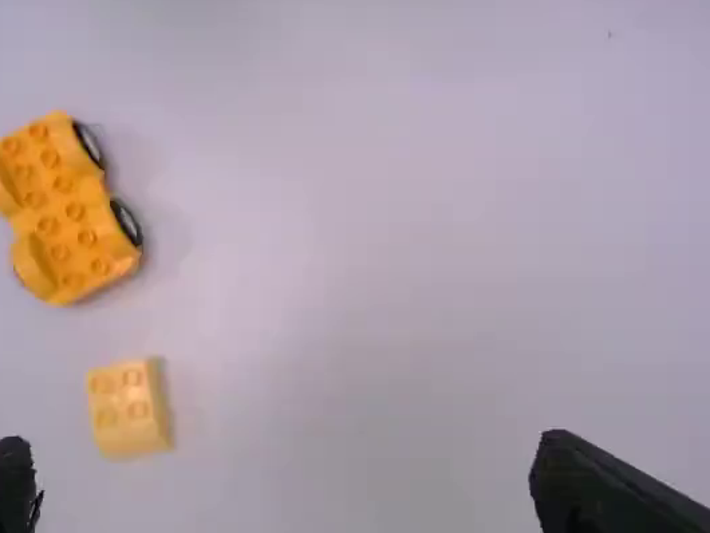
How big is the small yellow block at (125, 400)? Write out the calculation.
Real span ~ 4.6 cm
Edges: (119, 363), (136, 455)
Span in pixels = sqrt((136 - 119)**2 + (455 - 363)**2) = 94 px
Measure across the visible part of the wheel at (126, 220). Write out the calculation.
Real span ~ 2.7 cm
Edges: (113, 200), (142, 245)
Span in pixels = sqrt((142 - 113)**2 + (245 - 200)**2) = 54 px
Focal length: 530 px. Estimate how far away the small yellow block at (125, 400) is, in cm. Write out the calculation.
Distance = focal length * real span / span in pixels = 530 * 4.6 / 94 = 25.9 cm
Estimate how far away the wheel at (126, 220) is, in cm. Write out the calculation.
Distance = focal length * real span / span in pixels = 530 * 2.7 / 54 = 26.5 cm
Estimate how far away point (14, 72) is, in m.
0.30
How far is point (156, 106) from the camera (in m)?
0.29
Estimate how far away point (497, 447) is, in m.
0.26
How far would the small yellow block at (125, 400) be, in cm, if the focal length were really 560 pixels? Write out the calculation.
Distance = focal length * real span / span in pixels = 560 * 4.6 / 94 = 27.4 cm
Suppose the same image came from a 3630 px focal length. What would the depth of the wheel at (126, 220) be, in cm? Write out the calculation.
Distance = focal length * real span / span in pixels = 3630 * 2.7 / 54 = 181.5 cm
